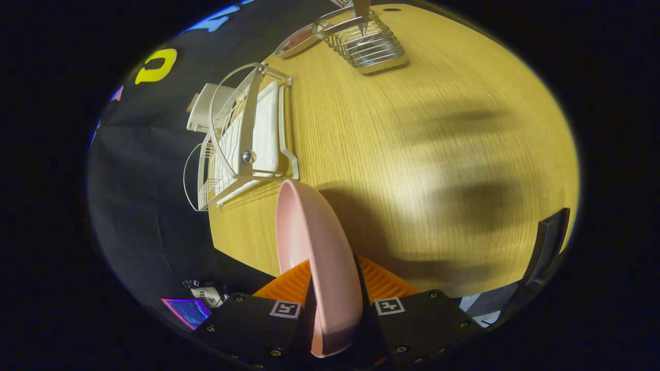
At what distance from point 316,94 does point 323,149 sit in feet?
0.362

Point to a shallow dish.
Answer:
[296, 41]

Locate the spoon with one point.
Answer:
(361, 10)

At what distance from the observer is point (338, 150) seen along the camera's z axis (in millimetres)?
184

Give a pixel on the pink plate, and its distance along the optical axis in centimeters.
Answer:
(314, 247), 8.3 centimeters

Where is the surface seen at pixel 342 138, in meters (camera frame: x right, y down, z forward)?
(0.008, -0.069, 0.180)

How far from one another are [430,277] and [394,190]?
0.100 m

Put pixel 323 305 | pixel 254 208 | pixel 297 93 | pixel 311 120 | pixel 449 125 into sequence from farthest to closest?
pixel 254 208, pixel 297 93, pixel 311 120, pixel 449 125, pixel 323 305

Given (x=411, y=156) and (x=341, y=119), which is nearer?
(x=411, y=156)

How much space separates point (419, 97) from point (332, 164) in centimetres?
12.7

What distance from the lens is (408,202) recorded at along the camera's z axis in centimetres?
13.5

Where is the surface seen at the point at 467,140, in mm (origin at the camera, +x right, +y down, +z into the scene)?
(108, -48, 100)

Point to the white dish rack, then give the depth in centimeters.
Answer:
[247, 134], 17.7 centimeters

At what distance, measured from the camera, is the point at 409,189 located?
135 mm

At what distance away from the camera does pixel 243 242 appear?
0.353 metres

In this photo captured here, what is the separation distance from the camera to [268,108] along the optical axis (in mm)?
265

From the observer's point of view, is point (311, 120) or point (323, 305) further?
point (311, 120)

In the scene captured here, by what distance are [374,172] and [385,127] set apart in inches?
2.11

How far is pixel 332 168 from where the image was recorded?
188mm

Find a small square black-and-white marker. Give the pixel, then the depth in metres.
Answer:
(285, 308), 0.059 metres

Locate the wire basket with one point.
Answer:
(363, 44)

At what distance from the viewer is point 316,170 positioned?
205 mm

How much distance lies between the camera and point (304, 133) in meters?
0.220
